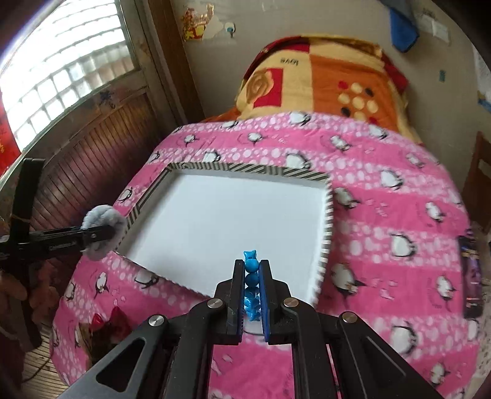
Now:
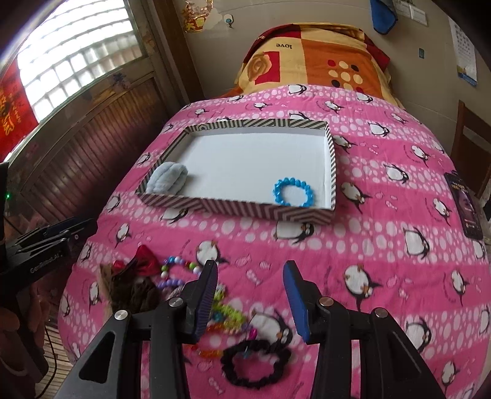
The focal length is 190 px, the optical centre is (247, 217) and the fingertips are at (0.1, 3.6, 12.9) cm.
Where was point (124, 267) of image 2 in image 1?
[102, 324]
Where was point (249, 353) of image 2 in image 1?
out of view
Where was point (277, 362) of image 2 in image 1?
out of view
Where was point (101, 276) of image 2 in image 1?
[80, 332]
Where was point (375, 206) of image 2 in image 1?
[366, 297]
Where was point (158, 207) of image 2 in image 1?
[132, 264]
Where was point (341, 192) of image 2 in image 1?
[329, 277]
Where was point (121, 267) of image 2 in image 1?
[99, 323]
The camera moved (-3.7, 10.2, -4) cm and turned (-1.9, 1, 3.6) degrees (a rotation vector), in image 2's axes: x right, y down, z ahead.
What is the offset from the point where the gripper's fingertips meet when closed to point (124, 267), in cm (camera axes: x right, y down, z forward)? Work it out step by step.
Match in image 1: (102, 324)
Lens distortion: too large to triangulate
Depth by eye ≈ 24.0 cm
Right of the camera ≈ -18.9 cm
Down from the camera ≈ 7.6 cm
Offset = (right, down, depth) - fingertips = (-18.9, 7.6, 24.0) - (0.1, 3.6, 12.9) = (-19.0, 4.0, 11.1) cm
Between the fingers? no
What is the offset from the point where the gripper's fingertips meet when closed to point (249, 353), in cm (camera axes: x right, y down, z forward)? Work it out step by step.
Match in image 1: out of view, so can't triangulate
Depth by eye ≈ 15.1 cm
Right of the camera ≈ 0.2 cm
Down from the camera ≈ 13.3 cm
Offset = (right, down, depth) - fingertips = (0.2, 13.3, 15.1) - (0.1, 3.6, 12.9) = (0.1, 9.7, 2.2) cm
Between the fingers? no
